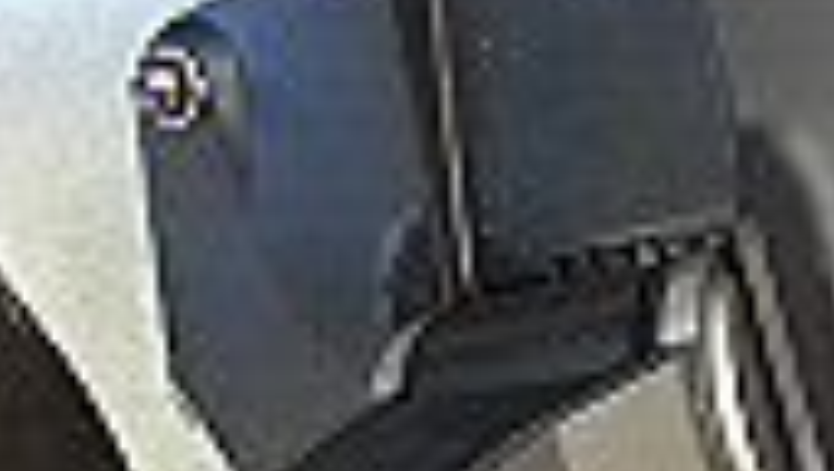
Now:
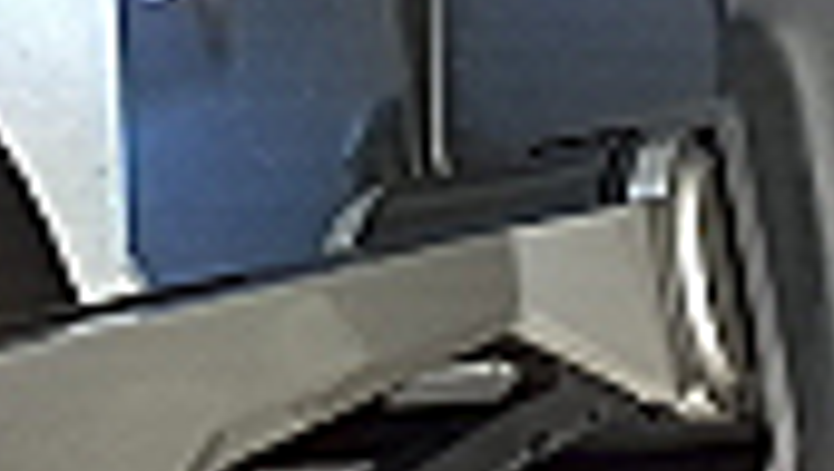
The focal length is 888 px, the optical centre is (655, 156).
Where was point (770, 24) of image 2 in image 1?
[781, 138]
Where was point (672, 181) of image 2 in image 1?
[701, 313]
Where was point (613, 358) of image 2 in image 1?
out of view
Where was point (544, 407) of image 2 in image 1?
out of view
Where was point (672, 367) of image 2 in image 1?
out of view
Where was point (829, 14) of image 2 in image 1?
out of view
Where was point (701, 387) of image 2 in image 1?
out of view
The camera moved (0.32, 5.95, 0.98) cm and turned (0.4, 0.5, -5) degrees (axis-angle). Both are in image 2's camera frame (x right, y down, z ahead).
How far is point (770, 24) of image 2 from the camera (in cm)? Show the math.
Match in image 1: (781, 138)
Lens distortion: small
With the camera's turn undone = (781, 138) rotated by (-0.4, -0.5, 5) degrees = (774, 155)
Shift in y = 155 − 24 = 131 px
Pixels from centre = 155 − 156 = -1 px
Depth = (focal length × move down − pixels from centre × move ahead) ÷ shift = (888 × 5.95 − (-1) × 0.98) ÷ 131 = (5283.6 − (-0.98)) ÷ 131 = 5284.58 ÷ 131 = 40.3 cm
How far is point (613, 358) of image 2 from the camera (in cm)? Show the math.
Match in image 1: out of view, so can't triangulate
Depth by eye ≈ 29.5 cm
